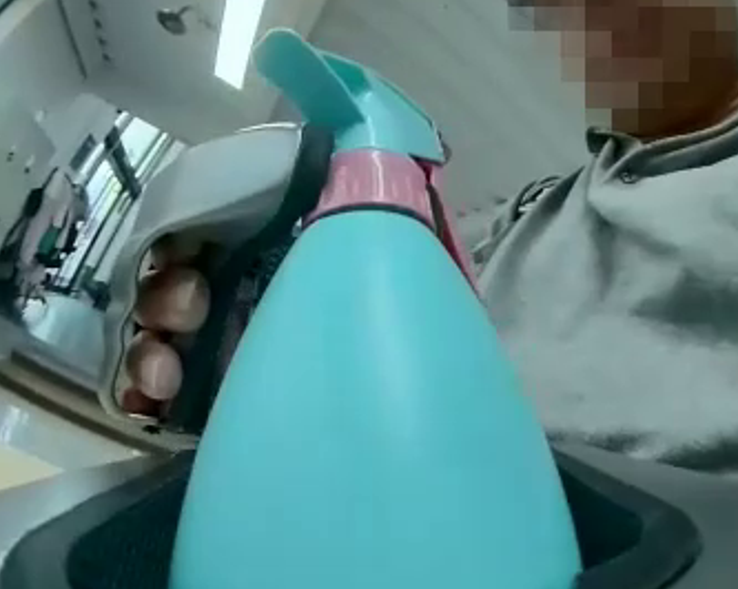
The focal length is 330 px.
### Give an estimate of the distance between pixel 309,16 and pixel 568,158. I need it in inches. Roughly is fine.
I get 68 in.

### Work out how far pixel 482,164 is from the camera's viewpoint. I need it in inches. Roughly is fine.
Estimated at 89 in.

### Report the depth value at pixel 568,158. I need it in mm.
Around 1863 mm.

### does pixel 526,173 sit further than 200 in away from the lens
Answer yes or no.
no

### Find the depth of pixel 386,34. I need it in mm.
The depth is 1538 mm.

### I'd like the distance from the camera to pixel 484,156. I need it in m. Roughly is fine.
Its depth is about 2.17 m.

